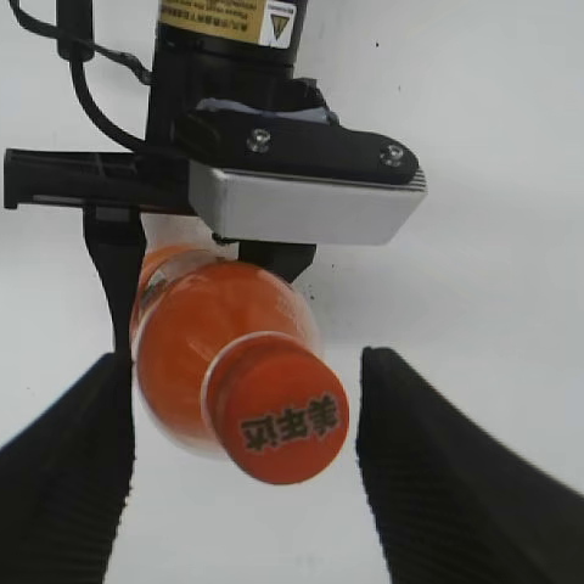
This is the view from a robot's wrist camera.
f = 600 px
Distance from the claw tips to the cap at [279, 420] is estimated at 0.038 metres.
